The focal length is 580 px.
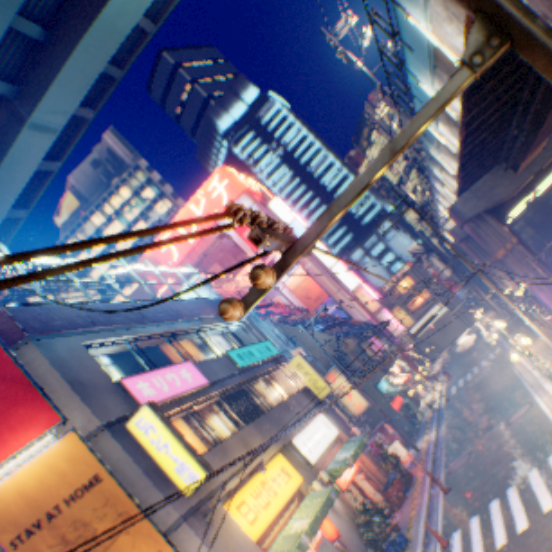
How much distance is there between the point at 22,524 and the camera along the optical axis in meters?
12.4

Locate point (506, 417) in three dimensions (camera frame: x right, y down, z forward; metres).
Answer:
(9.90, 6.17, 23.99)

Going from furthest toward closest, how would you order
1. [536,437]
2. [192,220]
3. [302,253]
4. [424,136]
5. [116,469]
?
[424,136], [536,437], [116,469], [302,253], [192,220]

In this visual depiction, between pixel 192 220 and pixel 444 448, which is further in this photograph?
pixel 444 448

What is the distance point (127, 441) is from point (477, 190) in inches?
1149

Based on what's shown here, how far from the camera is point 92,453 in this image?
533 inches

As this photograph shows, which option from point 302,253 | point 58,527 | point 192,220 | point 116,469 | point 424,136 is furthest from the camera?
point 424,136

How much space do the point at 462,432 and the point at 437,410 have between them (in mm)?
10921

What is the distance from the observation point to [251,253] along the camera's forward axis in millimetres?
65025

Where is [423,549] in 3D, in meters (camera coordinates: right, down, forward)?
(4.75, 8.84, 17.61)

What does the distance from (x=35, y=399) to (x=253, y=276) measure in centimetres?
1232

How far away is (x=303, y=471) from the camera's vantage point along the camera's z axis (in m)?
21.1

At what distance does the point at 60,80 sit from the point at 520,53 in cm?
2581

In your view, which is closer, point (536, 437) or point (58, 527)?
point (58, 527)

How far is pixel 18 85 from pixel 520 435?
2512 cm

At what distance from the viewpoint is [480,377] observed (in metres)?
37.5

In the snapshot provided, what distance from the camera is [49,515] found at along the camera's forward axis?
41.3 ft

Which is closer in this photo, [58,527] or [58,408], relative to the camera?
[58,527]

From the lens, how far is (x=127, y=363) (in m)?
18.8

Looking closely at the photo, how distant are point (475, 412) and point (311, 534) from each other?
17.0m

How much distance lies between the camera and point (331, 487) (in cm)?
1919

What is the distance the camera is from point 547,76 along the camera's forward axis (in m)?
3.17

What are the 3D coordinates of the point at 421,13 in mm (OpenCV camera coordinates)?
(3587, -6305, 14749)
